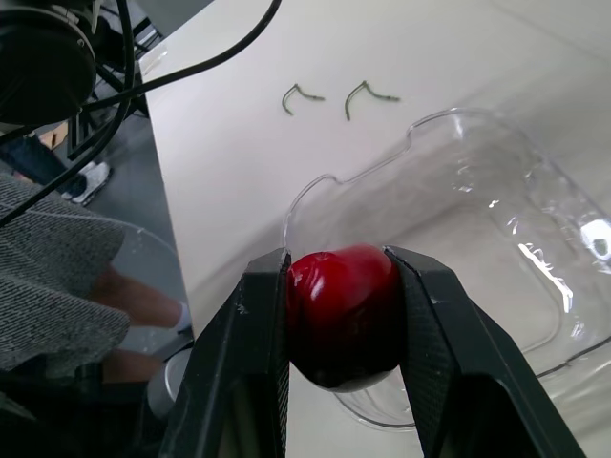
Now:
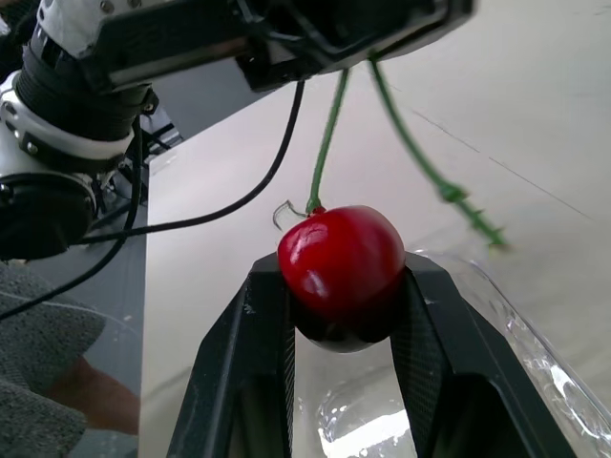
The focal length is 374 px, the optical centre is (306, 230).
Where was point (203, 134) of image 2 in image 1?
[191, 22]
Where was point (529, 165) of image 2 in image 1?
[556, 16]
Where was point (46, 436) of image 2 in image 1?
[98, 331]
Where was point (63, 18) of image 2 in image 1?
out of view
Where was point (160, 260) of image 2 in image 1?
[173, 161]
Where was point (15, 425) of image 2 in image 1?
[69, 323]
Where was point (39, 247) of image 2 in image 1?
moved
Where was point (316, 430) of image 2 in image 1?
hidden
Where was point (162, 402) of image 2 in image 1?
[203, 285]
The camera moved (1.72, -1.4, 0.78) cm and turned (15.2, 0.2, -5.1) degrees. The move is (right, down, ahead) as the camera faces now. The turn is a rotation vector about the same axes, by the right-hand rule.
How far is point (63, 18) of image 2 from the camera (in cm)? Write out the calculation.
In image 1: out of view, so can't triangulate
Estimated depth ≈ 16.3 cm
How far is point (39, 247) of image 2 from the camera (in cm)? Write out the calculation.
In image 1: it moved, so can't triangulate
Estimated depth ≈ 21.7 cm
